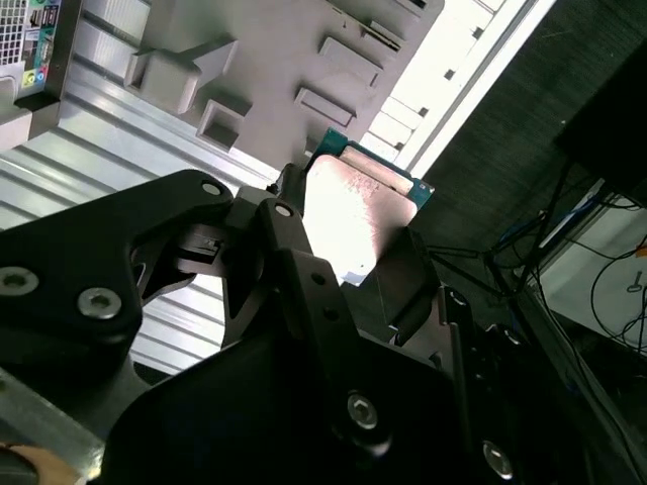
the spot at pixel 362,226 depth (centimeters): 15.3
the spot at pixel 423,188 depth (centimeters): 14.7
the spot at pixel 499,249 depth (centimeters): 129.0
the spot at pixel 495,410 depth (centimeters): 7.9
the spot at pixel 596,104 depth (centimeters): 114.8
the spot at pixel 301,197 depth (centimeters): 13.4
